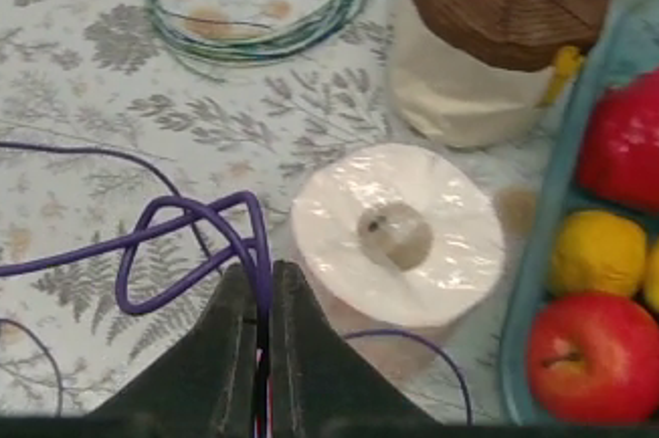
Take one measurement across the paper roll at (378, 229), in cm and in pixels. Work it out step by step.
True span ~ 10.4 cm
Opposite edges: (320, 171), (463, 314)
Apparent span = sqrt((463 - 320)**2 + (314 - 171)**2) = 202 px
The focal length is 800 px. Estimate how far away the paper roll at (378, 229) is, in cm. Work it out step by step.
Depth = focal length * true span / apparent span = 800 * 10.4 / 202 = 41.2 cm
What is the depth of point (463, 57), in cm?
47.3
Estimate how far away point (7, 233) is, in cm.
52.5
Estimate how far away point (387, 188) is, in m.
0.425
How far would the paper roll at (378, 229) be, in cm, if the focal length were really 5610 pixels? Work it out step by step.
Depth = focal length * true span / apparent span = 5610 * 10.4 / 202 = 288.8 cm
